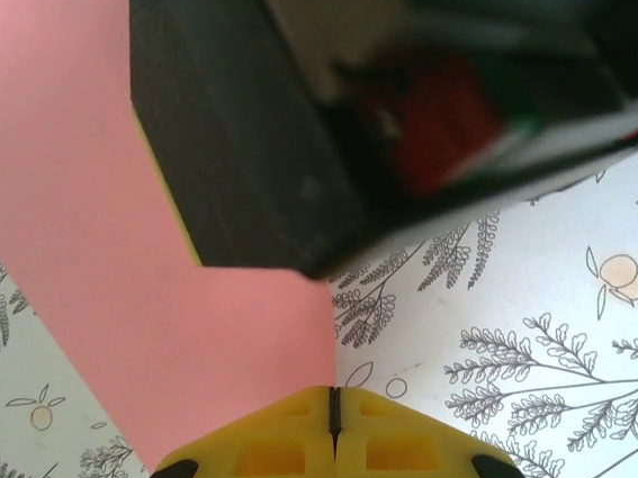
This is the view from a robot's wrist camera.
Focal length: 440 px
Let me know the depth of the spot at pixel x=197, y=367. Tell me briefly.
I'd estimate 13.0 centimeters.
What's the camera depth reading for the spot at pixel x=505, y=386? Tell me briefly.
Around 12.2 centimeters.
What's the distance from my viewpoint to the spot at pixel x=494, y=273? Tell me briefly.
The depth is 12.3 centimeters.
From where this photo was taken, how far away is the spot at pixel x=83, y=237? Tell me briefly.
13.7 centimeters from the camera.
depth from camera for the spot at pixel x=53, y=315
Tell me briefly.
I'd say 14.4 centimeters.
